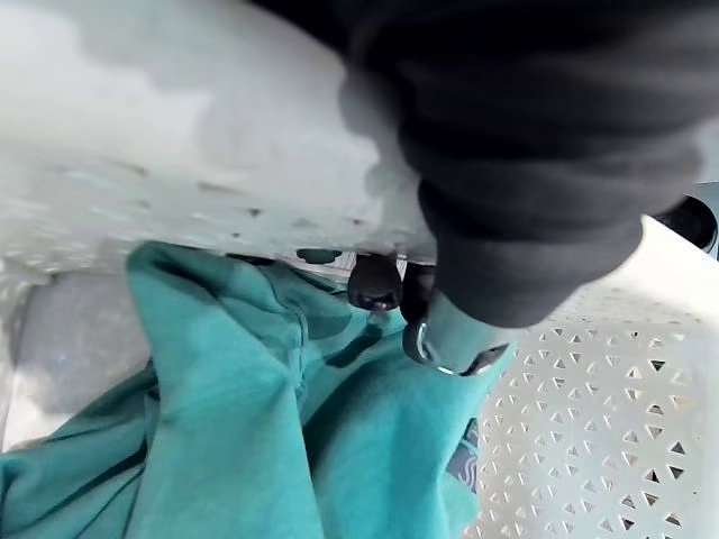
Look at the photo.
Q1. Looking at this photo, what's the depth of point (289, 380)? A rough figure will do.
A1. 12 centimetres

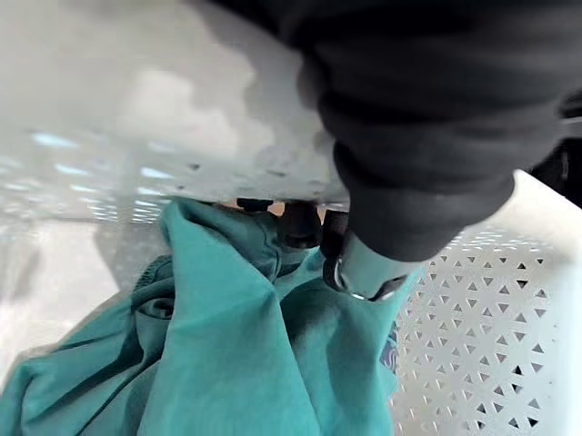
Q2. Looking at this photo, what's the depth of point (142, 204)? A rough figure will do.
A2. 12 centimetres

